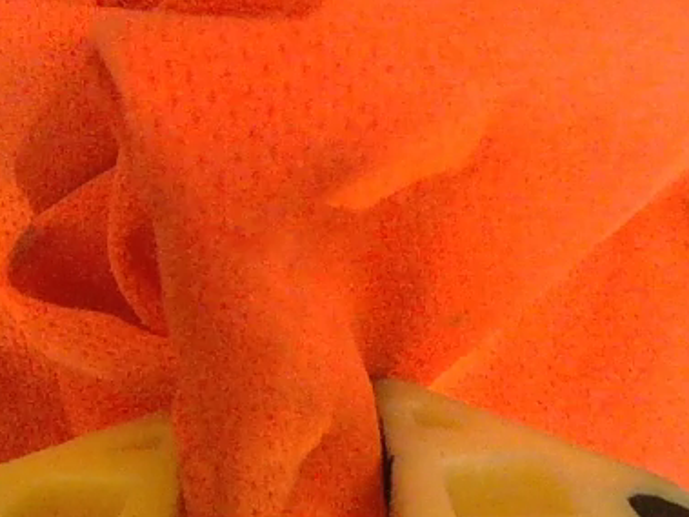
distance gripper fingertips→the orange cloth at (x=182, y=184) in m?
0.039 m
